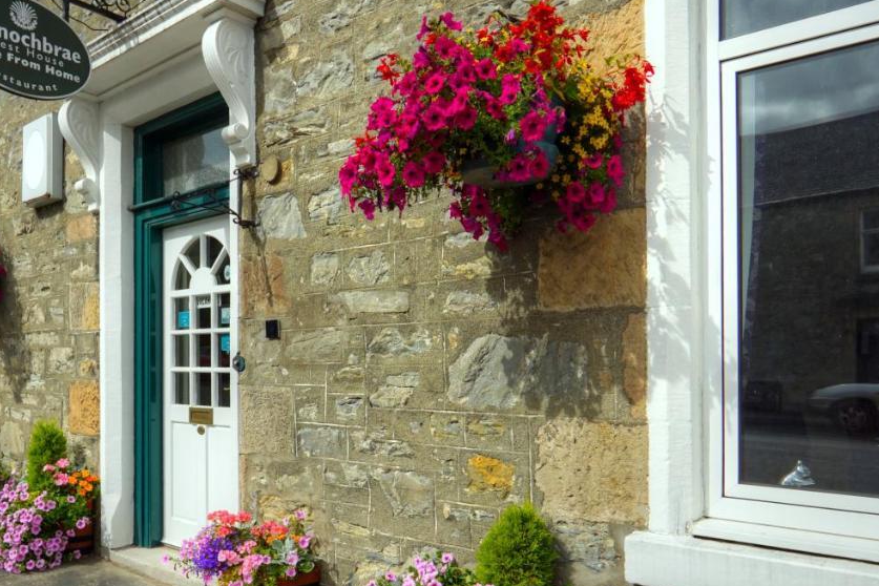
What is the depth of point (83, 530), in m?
5.016
